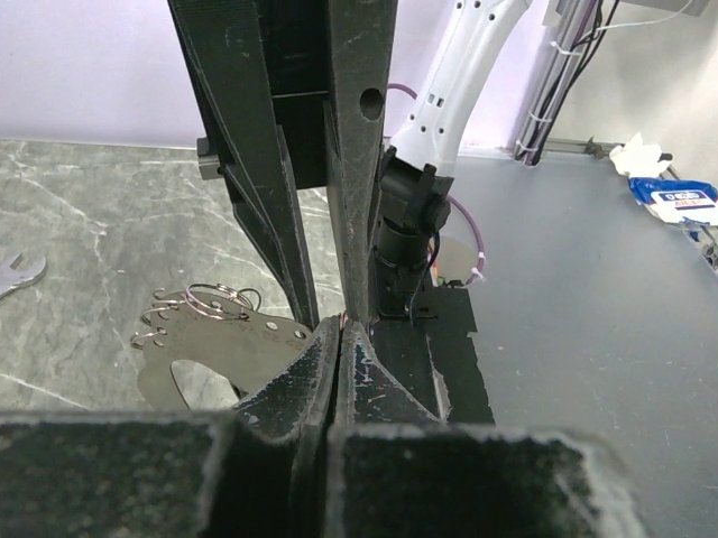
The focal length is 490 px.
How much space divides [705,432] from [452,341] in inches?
10.71

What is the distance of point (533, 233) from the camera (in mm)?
686

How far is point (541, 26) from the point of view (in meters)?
0.70

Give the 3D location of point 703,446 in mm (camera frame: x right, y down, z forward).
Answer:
(348, 179, 477)

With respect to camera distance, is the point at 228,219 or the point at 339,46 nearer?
the point at 339,46

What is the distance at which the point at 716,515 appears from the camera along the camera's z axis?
431 mm

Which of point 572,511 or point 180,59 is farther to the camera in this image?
point 180,59

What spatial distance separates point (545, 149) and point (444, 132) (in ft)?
1.49

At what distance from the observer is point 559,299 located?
0.60 m

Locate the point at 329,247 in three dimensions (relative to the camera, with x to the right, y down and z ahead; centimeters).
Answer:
(-3.8, -2.8, 62.4)

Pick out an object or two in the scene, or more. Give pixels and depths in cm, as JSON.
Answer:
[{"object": "curved perforated metal plate", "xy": [217, 349], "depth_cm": 16.4}]

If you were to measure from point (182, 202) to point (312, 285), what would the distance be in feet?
1.80

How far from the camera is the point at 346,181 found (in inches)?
6.09

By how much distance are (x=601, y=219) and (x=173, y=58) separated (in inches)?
26.74

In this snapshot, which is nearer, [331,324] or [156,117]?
[331,324]

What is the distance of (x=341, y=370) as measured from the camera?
101 mm

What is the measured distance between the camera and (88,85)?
2.371 ft

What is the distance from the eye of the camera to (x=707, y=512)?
431mm
